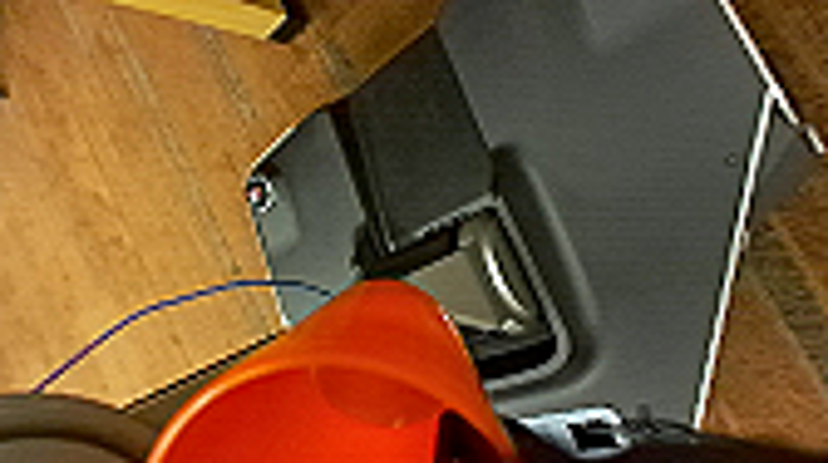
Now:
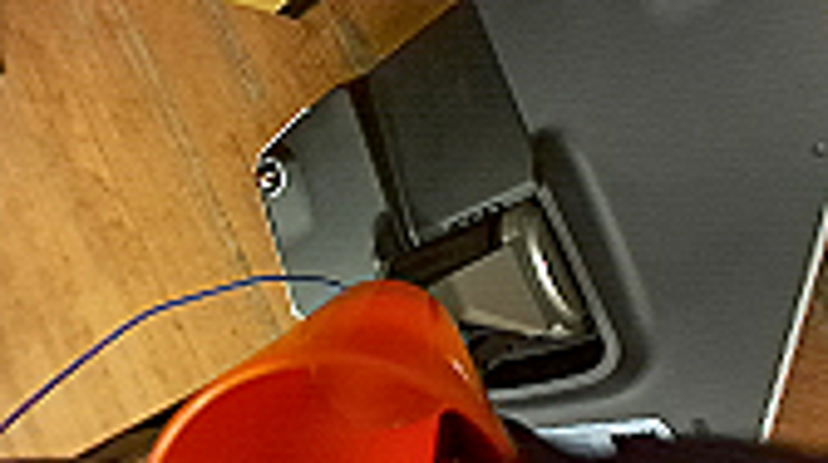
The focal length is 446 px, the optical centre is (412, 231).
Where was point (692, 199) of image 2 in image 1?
[628, 206]
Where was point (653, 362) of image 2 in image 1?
[601, 353]
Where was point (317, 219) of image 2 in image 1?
[303, 230]
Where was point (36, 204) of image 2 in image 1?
[37, 223]
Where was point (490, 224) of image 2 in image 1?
[450, 232]
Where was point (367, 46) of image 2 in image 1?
[351, 68]
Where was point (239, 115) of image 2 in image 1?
[233, 135]
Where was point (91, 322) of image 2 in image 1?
[90, 338]
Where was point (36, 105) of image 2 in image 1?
[38, 128]
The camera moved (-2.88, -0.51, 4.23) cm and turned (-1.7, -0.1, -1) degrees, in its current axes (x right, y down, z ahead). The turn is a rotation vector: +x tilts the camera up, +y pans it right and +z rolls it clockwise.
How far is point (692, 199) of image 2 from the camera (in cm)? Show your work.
Same point in image 1: (628, 206)
Lens distortion: small
Without the rotation = (628, 206) rotated by (1.7, 0.1, 1) degrees = (630, 196)
Disparity in x = 630 − 692 = -62 px
Pixels from centre = 630 − 412 = 218 px
Depth = (focal length × move right − pixels from centre × move ahead) ÷ disparity = (446 × (-2.88) − 218 × 4.23) ÷ (-62) = (-1284.48 − 922.14) ÷ (-62) = -2206.62 ÷ (-62) = 35.6 cm
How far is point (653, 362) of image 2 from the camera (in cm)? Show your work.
Same point in image 1: (601, 353)
Lens distortion: small
Without the rotation = (601, 353) rotated by (1.7, 0.1, 1) degrees = (598, 342)
Disparity in x = 598 − 653 = -55 px
Pixels from centre = 598 − 412 = 186 px
Depth = (focal length × move right − pixels from centre × move ahead) ÷ disparity = (446 × (-2.88) − 186 × 4.23) ÷ (-55) = (-1284.48 − 786.78) ÷ (-55) = -2071.26 ÷ (-55) = 37.7 cm
